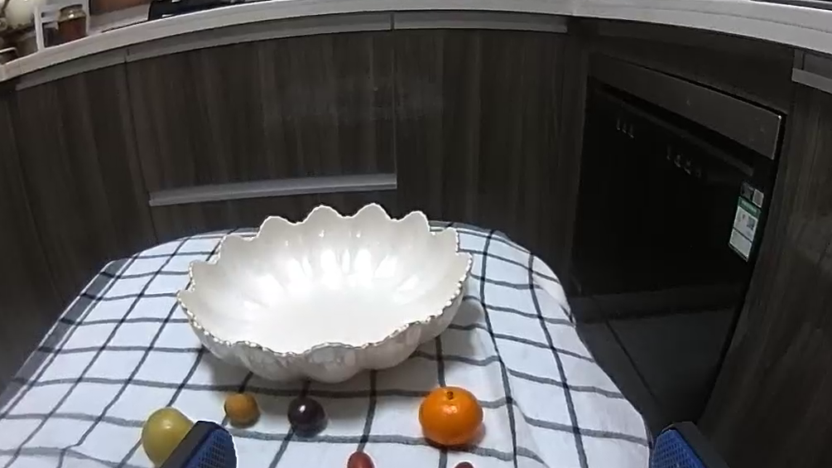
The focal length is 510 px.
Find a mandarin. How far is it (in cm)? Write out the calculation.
Location: (451, 417)
Edge pixels: (418, 417), (482, 417)
Size in pixels = 482 - 418 = 64 px
Real size ~ 4.6 cm
Depth = focal length * real size / size in pixels = 510 * 4.6 / 64 = 36.7 cm
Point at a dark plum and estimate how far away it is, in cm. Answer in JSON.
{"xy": [307, 414], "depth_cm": 36.9}
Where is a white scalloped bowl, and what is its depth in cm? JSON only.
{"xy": [325, 286], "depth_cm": 56.3}
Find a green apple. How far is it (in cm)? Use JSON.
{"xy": [167, 432], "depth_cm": 31.0}
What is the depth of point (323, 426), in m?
0.379
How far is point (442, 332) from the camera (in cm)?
44.0
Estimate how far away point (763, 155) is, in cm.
46.9
